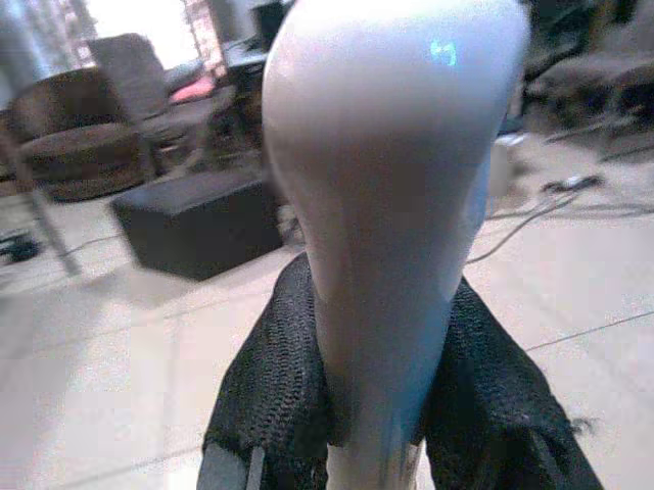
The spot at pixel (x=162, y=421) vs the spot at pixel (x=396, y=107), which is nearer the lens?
the spot at pixel (x=396, y=107)

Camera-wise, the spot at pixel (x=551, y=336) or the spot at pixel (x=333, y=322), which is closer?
the spot at pixel (x=333, y=322)

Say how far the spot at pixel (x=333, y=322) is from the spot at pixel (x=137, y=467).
1018 millimetres

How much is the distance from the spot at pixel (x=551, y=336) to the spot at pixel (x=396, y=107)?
1114 millimetres

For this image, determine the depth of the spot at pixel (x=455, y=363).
64 millimetres

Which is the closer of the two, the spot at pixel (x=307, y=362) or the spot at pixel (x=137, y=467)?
the spot at pixel (x=307, y=362)

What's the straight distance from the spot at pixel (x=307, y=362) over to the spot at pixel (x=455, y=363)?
23 millimetres

